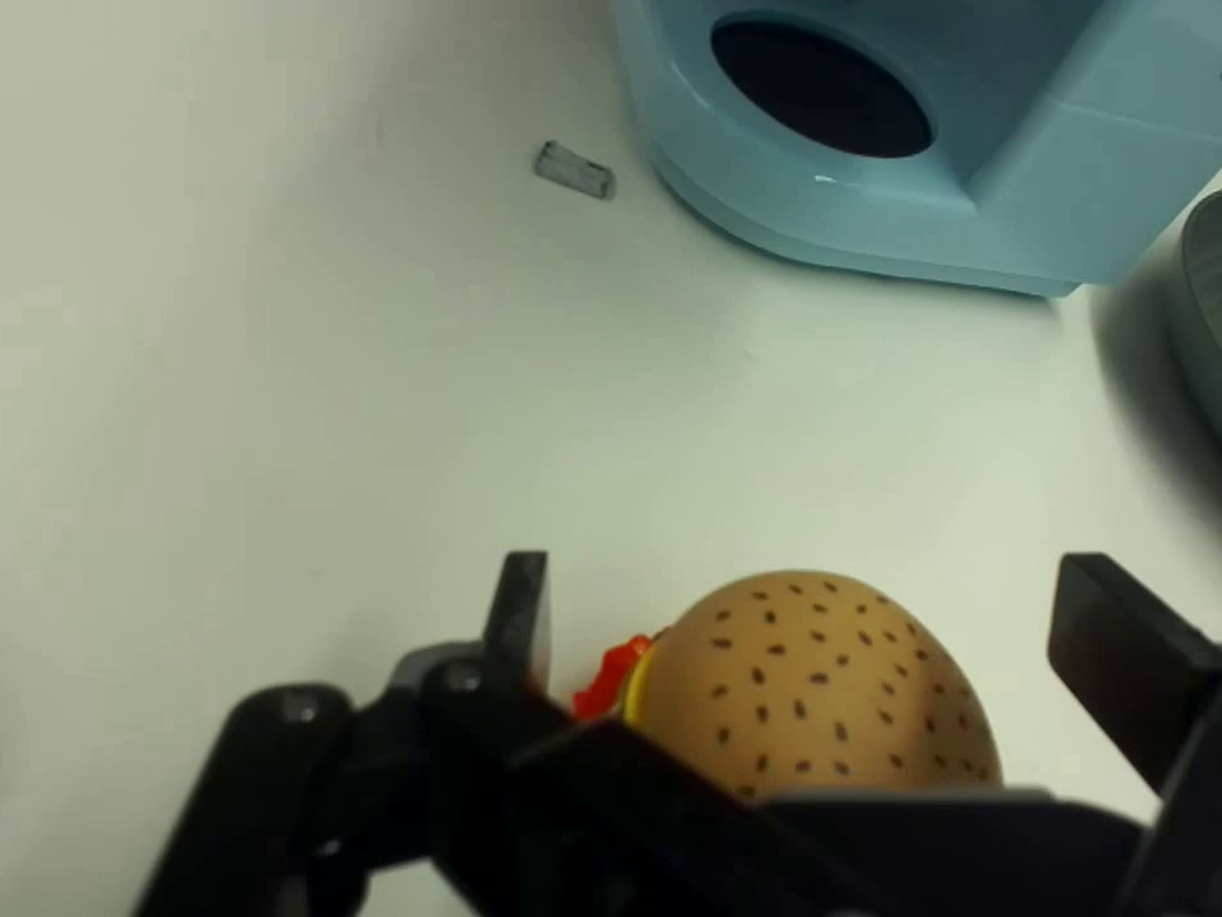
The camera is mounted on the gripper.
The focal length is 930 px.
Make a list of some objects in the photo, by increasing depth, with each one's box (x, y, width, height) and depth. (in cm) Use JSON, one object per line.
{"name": "toy hamburger", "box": [575, 571, 426, 229], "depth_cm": 13.9}
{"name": "small gray plastic piece", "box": [533, 140, 82, 60], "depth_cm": 30.4}
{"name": "black round object", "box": [712, 20, 221, 138], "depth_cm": 33.6}

